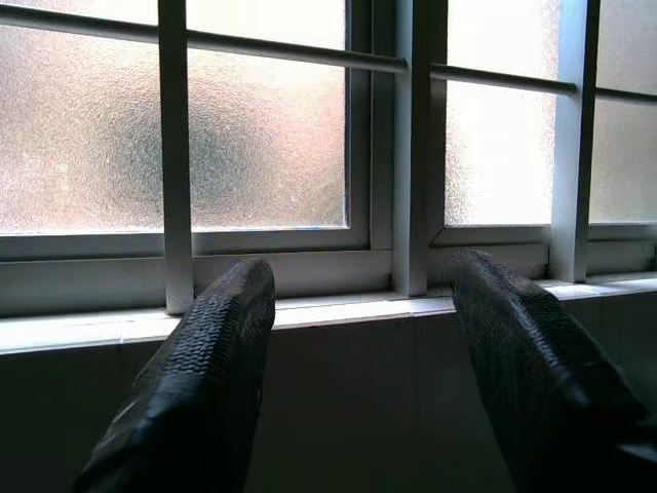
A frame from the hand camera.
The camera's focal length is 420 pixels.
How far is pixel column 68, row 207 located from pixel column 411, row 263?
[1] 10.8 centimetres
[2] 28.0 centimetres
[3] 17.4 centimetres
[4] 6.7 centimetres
2

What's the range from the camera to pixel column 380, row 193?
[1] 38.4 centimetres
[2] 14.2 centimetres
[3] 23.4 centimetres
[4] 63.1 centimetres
1

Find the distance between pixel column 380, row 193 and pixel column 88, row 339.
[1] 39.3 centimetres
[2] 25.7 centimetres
2

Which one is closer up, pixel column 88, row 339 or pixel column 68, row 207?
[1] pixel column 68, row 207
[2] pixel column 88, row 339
2

